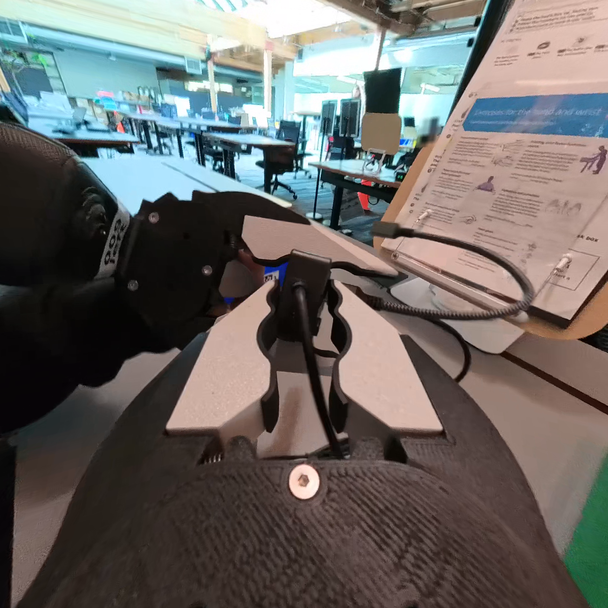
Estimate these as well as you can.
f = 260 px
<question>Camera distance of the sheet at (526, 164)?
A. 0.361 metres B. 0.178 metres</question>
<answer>A. 0.361 metres</answer>
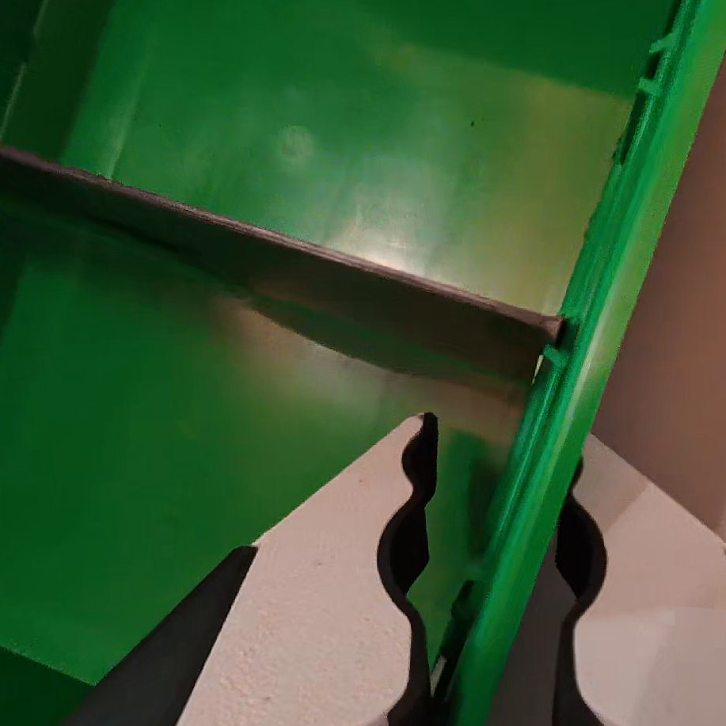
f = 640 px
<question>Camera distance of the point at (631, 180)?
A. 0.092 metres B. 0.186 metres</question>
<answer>A. 0.092 metres</answer>
